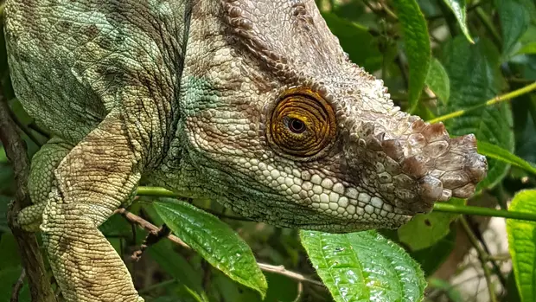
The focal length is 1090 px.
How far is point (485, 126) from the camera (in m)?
0.307
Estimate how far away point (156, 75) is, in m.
0.209
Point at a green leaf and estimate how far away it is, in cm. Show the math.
Location: (475, 92)
Edges: (460, 36), (498, 182)
Size in pixels = √((498 − 460)² + (182 − 36)²) = 151 px
True size ≈ 4.3 cm
Depth = focal length × true size ÷ size in pixels = 1090 × 4.3 ÷ 151 = 31.0 cm
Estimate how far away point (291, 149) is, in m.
0.199
